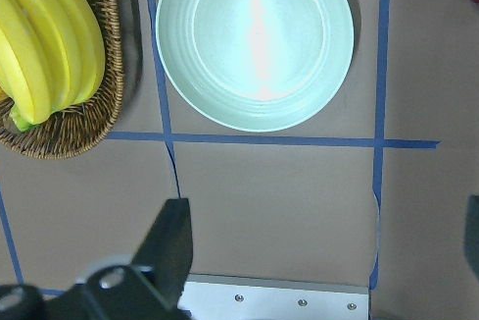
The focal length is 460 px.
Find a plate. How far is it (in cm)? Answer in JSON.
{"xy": [255, 33], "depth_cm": 46.8}
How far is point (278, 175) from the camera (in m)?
0.526
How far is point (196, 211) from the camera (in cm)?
55.7
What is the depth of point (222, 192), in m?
0.544
